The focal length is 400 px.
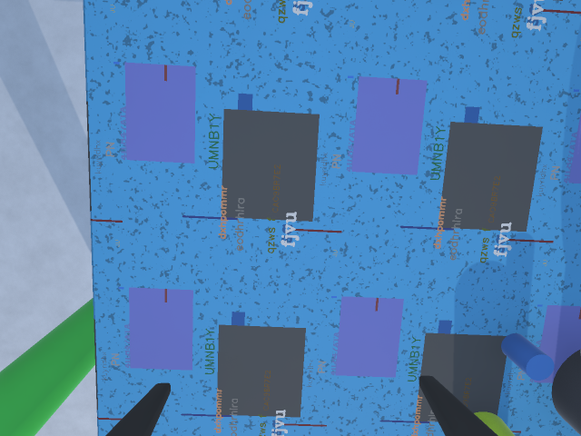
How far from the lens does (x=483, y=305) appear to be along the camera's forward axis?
0.959 feet

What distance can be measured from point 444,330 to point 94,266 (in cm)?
25.5

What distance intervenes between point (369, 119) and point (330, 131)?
27mm

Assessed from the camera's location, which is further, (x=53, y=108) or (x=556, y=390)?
(x=53, y=108)

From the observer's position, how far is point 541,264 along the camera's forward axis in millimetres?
288

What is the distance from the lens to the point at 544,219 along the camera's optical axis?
28.2cm

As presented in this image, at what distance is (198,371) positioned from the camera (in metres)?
0.296

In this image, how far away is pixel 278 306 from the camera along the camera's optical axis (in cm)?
28.9

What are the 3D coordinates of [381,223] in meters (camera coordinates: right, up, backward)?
(0.064, -0.004, -0.280)

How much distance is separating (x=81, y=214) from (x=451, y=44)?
85.7 cm

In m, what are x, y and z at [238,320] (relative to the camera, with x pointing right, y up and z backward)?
(-0.038, -0.074, -0.290)

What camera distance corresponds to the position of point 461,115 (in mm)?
268

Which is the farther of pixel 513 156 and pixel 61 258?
pixel 61 258

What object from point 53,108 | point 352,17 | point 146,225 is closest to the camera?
point 352,17

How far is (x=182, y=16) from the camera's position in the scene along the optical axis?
25.4cm

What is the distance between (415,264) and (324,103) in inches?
5.10

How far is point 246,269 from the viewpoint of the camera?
0.283m
